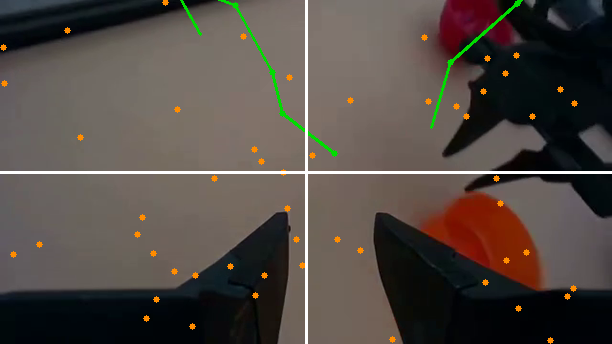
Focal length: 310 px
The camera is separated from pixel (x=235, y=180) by 281 millimeters.
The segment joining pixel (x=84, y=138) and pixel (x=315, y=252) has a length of 217 millimeters.
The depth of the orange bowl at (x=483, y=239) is 304 millimeters.
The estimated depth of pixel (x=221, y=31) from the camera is 341 millimeters.
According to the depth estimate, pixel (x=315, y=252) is 281 millimeters from the camera.
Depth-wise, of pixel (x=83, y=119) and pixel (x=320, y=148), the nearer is pixel (x=83, y=119).
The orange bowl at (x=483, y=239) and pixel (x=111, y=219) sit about 333 millimeters from each other.
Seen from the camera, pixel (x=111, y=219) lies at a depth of 236 millimeters.
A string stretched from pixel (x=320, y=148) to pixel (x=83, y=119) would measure 213 millimeters.
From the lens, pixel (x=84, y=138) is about 251 millimeters away.
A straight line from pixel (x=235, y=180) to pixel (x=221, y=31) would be 177 millimeters long.
